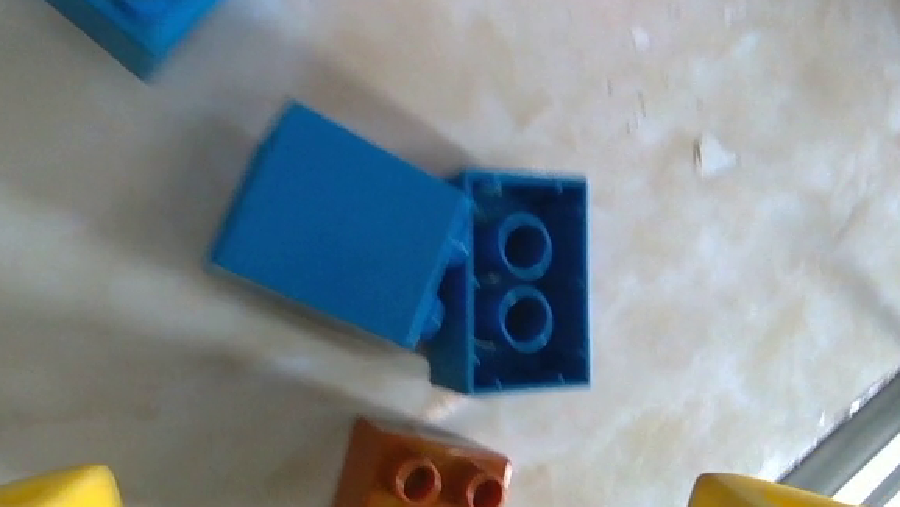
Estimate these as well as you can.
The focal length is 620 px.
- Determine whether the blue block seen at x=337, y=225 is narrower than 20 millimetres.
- no
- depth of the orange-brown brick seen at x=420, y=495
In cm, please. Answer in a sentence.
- From the lens, the orange-brown brick seen at x=420, y=495 is about 12.3 centimetres away.
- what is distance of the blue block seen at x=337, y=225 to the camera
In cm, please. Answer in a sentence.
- The distance from the camera to the blue block seen at x=337, y=225 is 10.9 centimetres.
